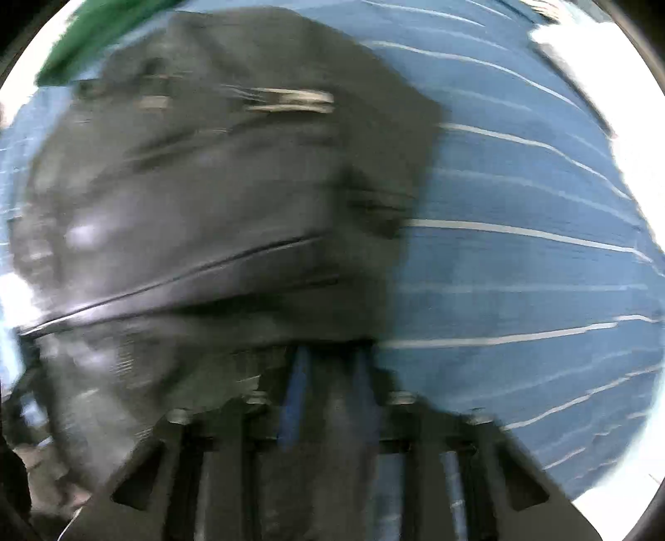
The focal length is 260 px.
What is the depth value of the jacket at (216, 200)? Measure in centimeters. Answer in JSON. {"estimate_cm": 10}
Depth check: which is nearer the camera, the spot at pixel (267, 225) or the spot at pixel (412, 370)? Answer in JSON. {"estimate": "spot at pixel (267, 225)"}
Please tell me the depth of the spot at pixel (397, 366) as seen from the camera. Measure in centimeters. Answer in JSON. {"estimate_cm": 15}
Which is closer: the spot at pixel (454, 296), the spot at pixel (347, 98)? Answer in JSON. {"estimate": "spot at pixel (347, 98)"}
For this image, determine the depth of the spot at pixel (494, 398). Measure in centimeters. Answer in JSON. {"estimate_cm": 15}
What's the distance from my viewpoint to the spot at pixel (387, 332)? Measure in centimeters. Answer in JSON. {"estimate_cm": 15}
